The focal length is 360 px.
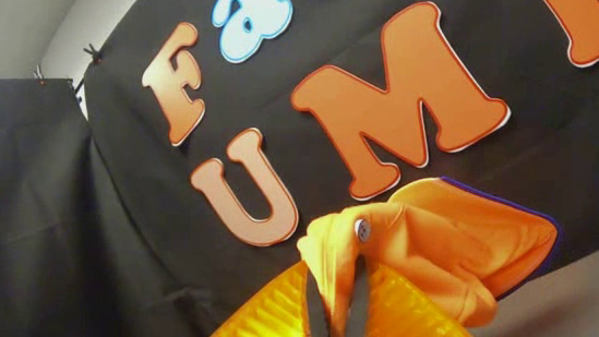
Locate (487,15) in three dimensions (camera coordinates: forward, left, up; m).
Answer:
(0.567, -0.365, 0.333)

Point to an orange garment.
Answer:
[459,249]

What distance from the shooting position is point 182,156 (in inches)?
41.15

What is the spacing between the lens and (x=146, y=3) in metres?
1.108

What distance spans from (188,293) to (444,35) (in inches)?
42.85

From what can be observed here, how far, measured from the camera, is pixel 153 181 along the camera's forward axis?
1114 millimetres

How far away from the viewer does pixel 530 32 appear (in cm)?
53.5

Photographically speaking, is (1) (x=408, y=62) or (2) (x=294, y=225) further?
(2) (x=294, y=225)

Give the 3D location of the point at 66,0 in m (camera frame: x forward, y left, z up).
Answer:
(2.270, 2.086, 1.518)

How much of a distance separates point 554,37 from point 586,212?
16.51 inches

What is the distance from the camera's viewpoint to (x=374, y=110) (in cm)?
71.4

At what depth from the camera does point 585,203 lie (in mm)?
563

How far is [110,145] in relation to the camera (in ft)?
3.830

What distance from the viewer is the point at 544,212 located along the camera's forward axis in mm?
609

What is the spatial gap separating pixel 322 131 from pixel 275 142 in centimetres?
13.1

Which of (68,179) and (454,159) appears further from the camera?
(68,179)

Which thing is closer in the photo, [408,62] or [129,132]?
[408,62]

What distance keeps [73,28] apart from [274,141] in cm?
258.6
